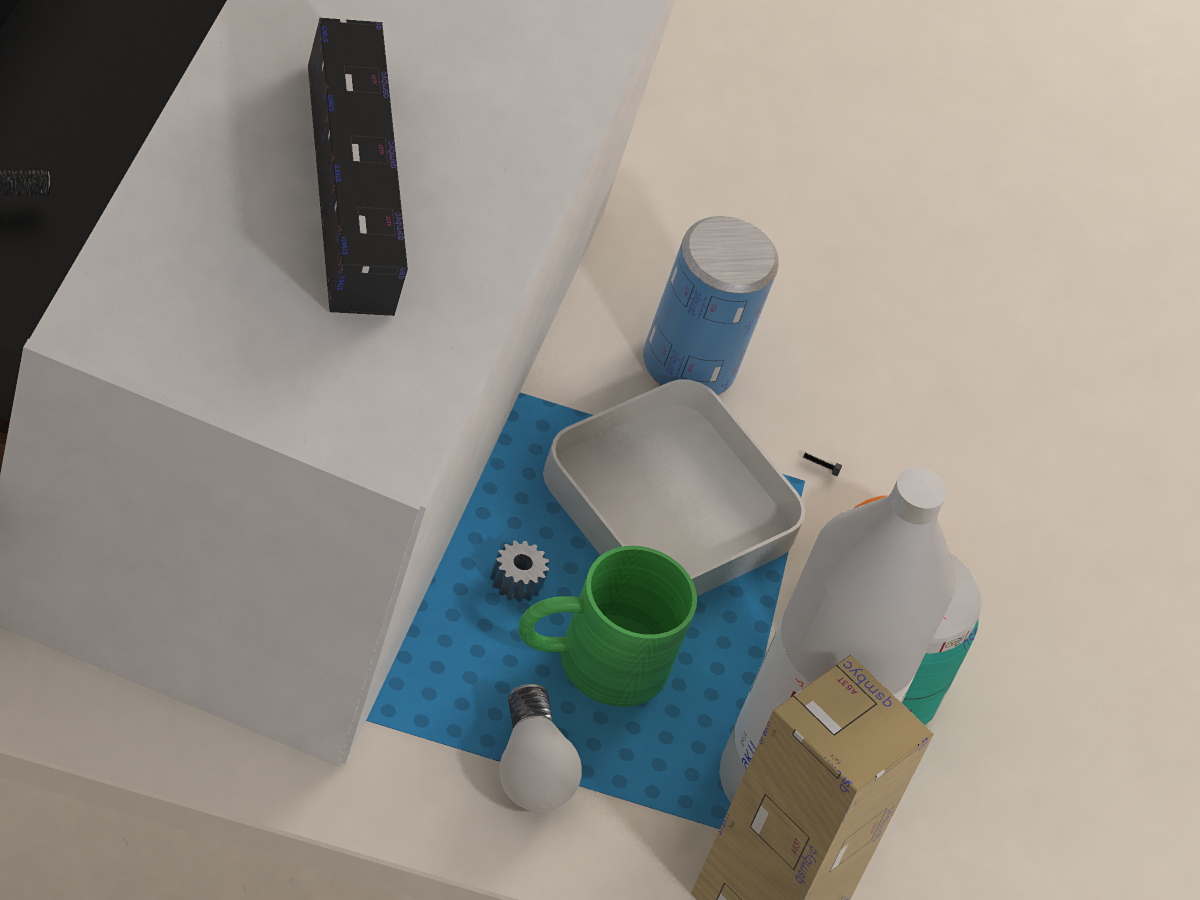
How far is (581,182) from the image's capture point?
258.2 centimetres

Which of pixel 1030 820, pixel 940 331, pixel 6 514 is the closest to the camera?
pixel 6 514

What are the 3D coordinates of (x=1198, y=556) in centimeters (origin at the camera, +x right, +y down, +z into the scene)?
(40.8, 7.3, 286.4)

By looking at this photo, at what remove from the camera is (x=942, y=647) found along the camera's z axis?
2.64 m

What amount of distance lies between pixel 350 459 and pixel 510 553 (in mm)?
316

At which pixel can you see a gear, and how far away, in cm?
(519, 571), 270.1 cm

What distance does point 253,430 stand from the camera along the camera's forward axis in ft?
7.90

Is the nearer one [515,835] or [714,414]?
[515,835]

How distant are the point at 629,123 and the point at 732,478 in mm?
247

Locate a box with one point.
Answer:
(816, 792)

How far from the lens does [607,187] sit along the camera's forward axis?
2.86 metres

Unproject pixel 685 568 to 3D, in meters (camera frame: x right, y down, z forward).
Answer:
(0.056, 0.078, 2.755)

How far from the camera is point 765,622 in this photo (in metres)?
2.75

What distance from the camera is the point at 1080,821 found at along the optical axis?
106.47 inches

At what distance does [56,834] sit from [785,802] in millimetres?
1273

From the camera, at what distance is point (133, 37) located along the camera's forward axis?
8.815ft

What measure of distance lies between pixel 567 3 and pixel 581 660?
0.42 meters

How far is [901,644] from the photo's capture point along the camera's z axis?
2485 mm

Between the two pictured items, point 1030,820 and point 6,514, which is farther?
point 1030,820
